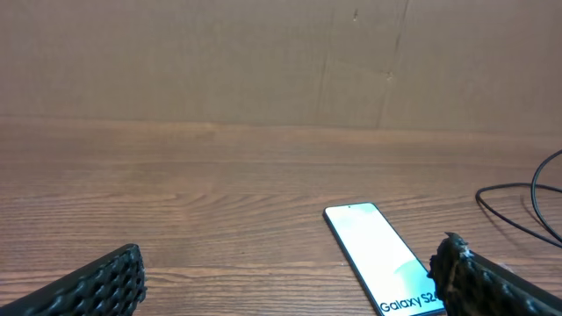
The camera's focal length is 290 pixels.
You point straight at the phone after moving 4 in to the right and 6 in down.
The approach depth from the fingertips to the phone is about 6 in.
